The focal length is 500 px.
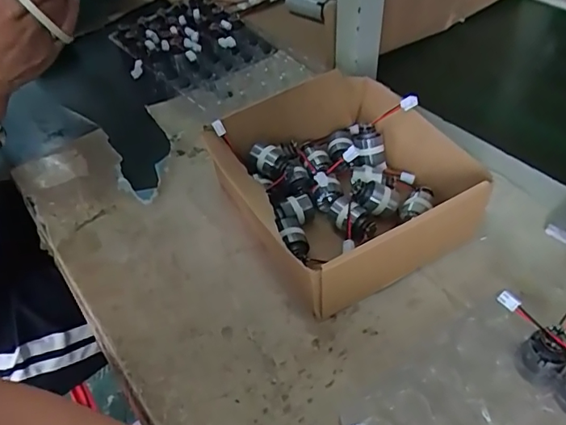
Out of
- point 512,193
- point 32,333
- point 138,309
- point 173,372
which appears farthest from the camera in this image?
point 32,333

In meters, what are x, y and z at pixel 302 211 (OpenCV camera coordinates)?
(0.019, -0.001, 0.476)

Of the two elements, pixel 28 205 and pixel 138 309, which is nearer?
pixel 138 309

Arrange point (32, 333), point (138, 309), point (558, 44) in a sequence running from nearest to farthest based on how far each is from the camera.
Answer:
point (138, 309) → point (32, 333) → point (558, 44)

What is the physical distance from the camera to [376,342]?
0.40m

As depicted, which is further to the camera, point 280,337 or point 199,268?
point 199,268

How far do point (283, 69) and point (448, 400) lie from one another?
0.45m

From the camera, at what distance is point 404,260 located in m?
0.42

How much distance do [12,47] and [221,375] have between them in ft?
1.07

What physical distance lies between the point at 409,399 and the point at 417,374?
0.77 inches

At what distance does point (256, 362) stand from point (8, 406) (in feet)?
0.56

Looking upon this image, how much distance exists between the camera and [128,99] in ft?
2.15

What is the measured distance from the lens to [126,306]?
43.3 cm

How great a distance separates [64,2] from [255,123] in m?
0.21

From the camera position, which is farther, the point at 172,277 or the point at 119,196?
the point at 119,196

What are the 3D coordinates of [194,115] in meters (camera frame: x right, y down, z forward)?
(-0.111, -0.121, 0.623)

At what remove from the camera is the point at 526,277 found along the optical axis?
0.43 meters

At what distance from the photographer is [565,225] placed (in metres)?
0.46

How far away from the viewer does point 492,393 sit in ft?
1.18

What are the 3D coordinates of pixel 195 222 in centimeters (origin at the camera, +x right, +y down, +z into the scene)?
(-8.6, 1.0, 48.9)

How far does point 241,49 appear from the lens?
72.5cm

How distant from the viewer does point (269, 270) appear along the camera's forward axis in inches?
17.77

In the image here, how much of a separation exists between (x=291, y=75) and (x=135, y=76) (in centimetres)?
20.0
